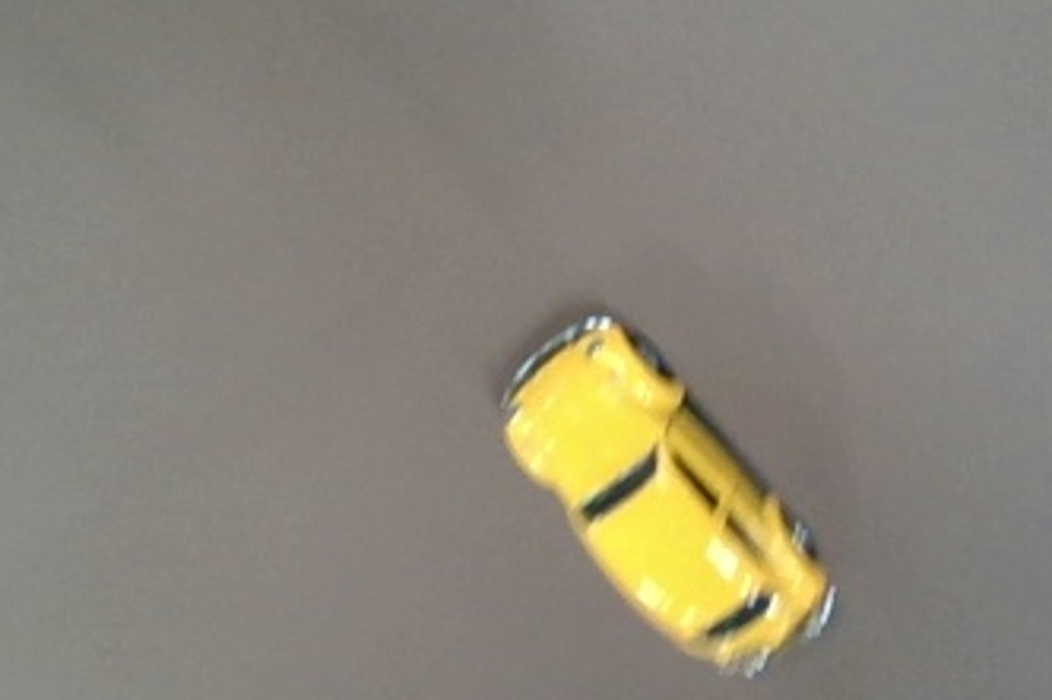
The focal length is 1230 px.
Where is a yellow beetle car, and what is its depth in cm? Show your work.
Location: (686, 530)
Edges: (536, 349), (787, 647)
Size in the image = √((787 - 536)² + (647 - 349)²) = 390 px
Actual size ≈ 11.0 cm
Distance = focal length × actual size / size in the image = 1230 × 11.0 / 390 = 34.7 cm
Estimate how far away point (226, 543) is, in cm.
40.6
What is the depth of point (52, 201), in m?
0.378
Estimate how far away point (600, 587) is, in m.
0.382
